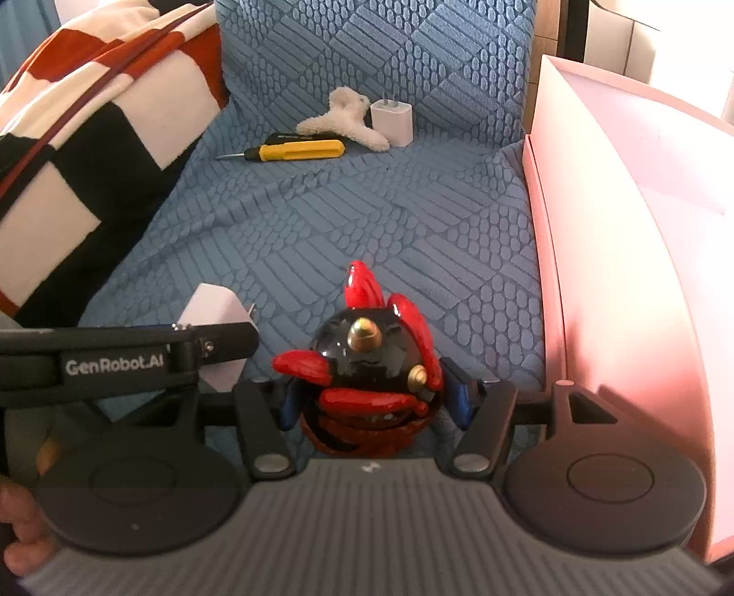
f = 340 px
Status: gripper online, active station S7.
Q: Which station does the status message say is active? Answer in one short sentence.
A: The active station is S7.
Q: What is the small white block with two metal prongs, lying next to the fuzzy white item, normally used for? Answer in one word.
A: Charging
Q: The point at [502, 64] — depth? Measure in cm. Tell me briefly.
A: Maybe 23.4 cm.
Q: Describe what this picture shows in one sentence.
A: A black gripper holds a glossy red and black object with gold-coloured knobs over a blue quilted surface, with a pink container to the right and a patterned blanket to the left.
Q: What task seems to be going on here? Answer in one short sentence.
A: A gripper is grasping a shiny object, either to pick it up or put it down.
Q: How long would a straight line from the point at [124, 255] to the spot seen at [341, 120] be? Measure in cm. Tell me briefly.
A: Looks like 27.4 cm.
